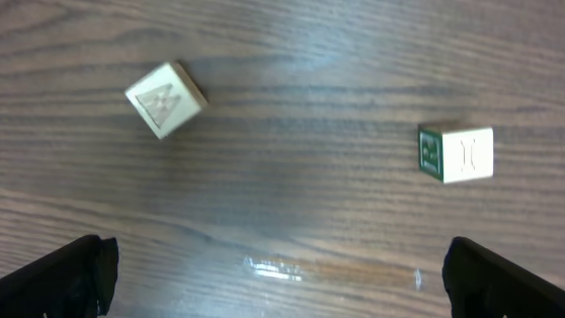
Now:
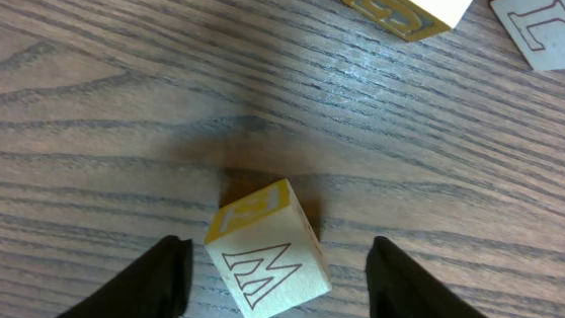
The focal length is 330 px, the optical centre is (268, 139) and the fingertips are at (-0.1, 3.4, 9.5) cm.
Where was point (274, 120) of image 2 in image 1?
[167, 28]
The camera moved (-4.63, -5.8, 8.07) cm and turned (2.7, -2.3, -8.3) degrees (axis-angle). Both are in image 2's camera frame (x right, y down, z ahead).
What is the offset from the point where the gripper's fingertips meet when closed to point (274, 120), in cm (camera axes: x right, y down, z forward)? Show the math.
In image 1: (167, 28)
Lens distortion: small
With the camera's turn undone = (167, 28) rotated by (-2.7, 2.3, 8.3) degrees = (198, 34)
Disparity in y = 34 - 120 = -86 px
Pixels from centre = 34 - 139 = -105 px
Depth = (focal length × move down - pixels from centre × move ahead) / disparity = (330 × (-5.8) - (-105) × 8.07) / (-86) = (-1914 - (-847.35)) / (-86) = -1066.65 / (-86) = 12.4 cm
Right of the camera = (x - centre x) × depth / focal length = (274 - 268) × 12.4 / 330 = 0.2 cm
Down from the camera = (y - centre y) × depth / focal length = (120 - 139) × 12.4 / 330 = -0.7 cm
Offset = (right, down, depth) - fingertips = (0.2, -0.7, 12.4) - (-0.1, 3.4, 9.5) = (0.3, -4.1, 2.9) cm
Between the fingers? no
